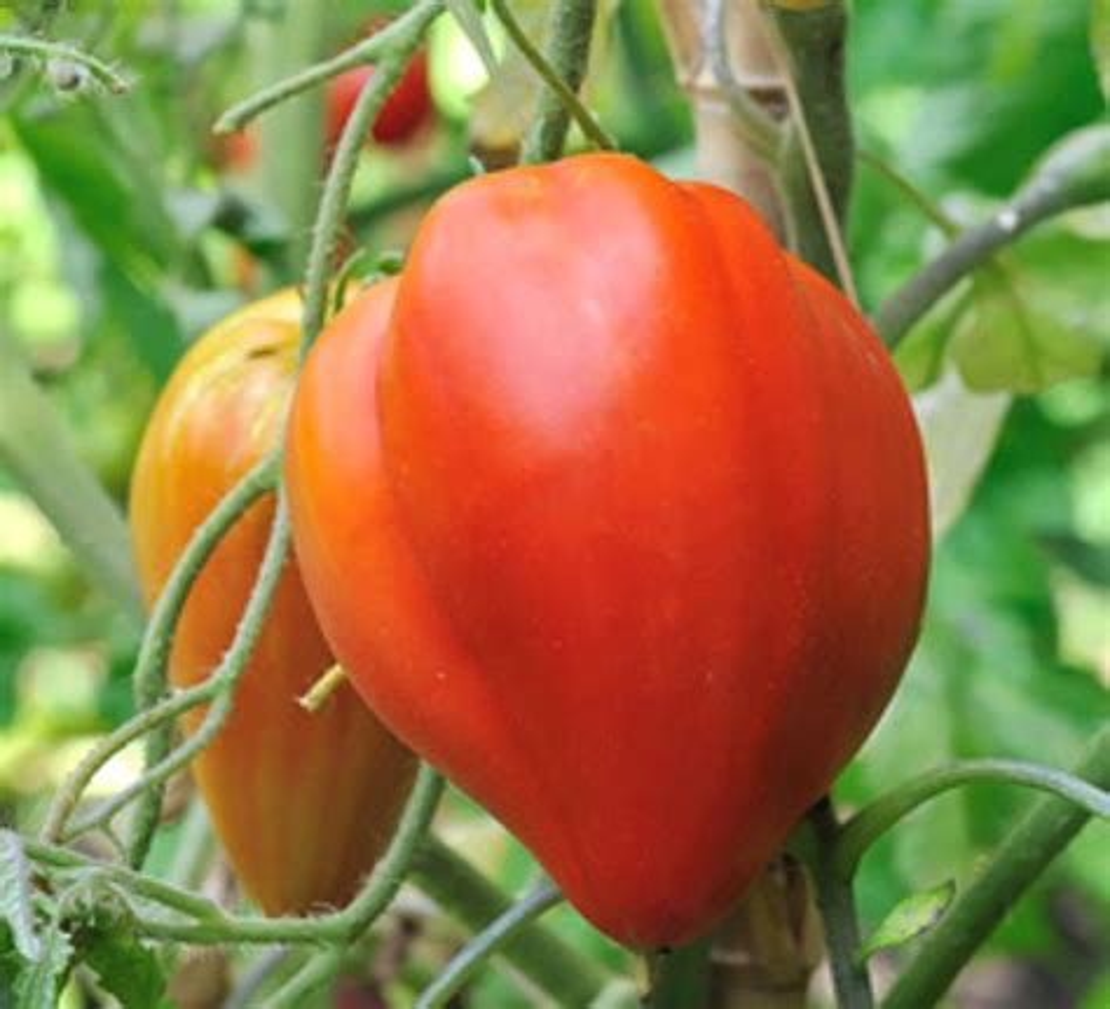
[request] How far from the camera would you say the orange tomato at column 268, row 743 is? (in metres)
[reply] About 0.612 m.
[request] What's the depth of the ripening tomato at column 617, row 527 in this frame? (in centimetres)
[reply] 50.2 cm from the camera.
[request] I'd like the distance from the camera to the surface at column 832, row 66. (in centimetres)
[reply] Close to 59.8 cm.
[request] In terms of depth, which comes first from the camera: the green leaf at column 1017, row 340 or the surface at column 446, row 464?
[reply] That's the surface at column 446, row 464.
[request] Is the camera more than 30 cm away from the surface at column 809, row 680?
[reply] Yes.
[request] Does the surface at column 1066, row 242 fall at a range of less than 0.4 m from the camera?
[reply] No.
